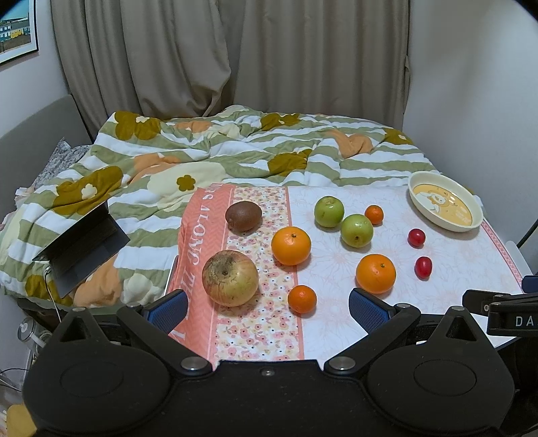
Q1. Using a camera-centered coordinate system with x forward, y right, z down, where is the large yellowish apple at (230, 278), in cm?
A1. 28.8, -4.3, 5.2

